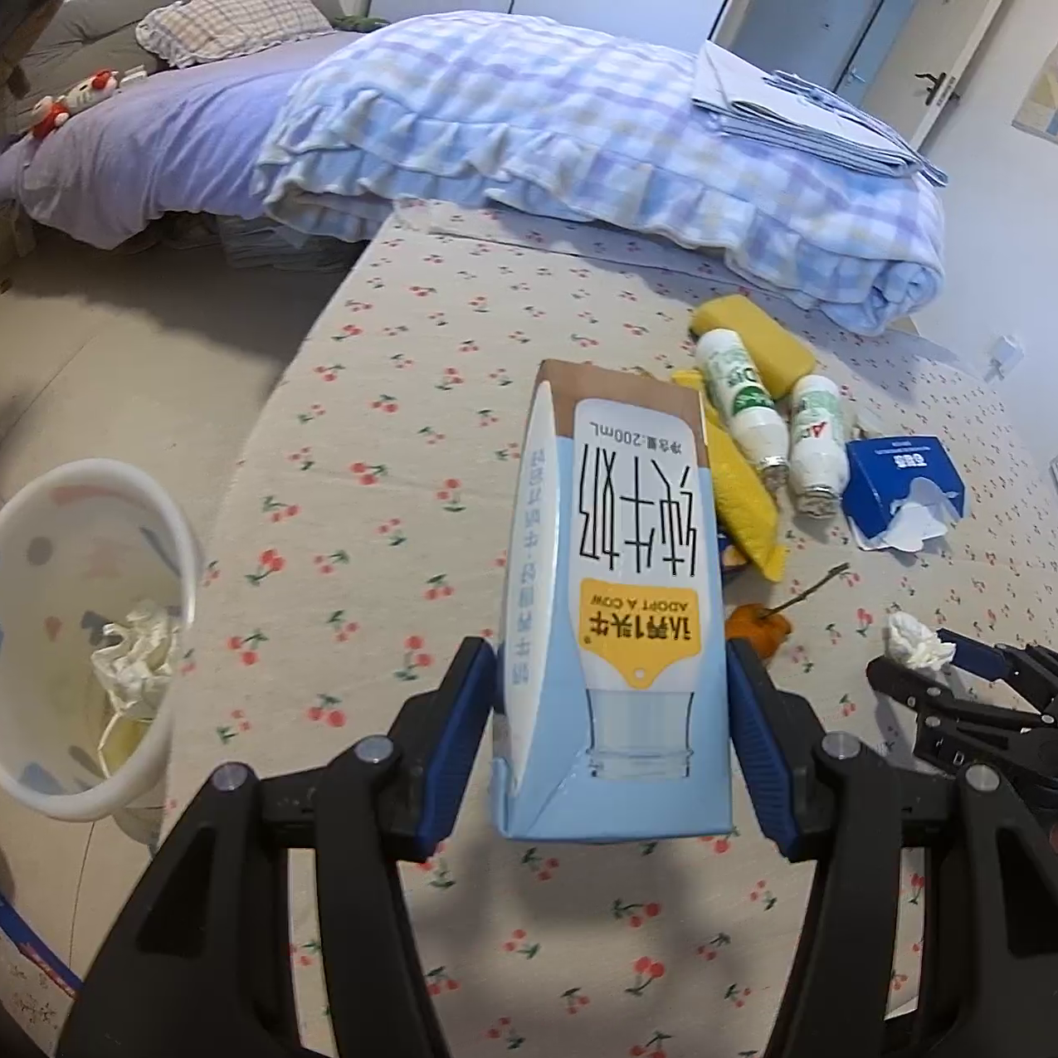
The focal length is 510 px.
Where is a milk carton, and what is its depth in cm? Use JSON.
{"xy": [617, 581], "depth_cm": 10.8}
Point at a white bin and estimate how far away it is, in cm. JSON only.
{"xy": [169, 514], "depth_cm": 17.9}
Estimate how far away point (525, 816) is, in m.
0.084
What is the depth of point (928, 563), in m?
0.308
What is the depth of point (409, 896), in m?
0.131
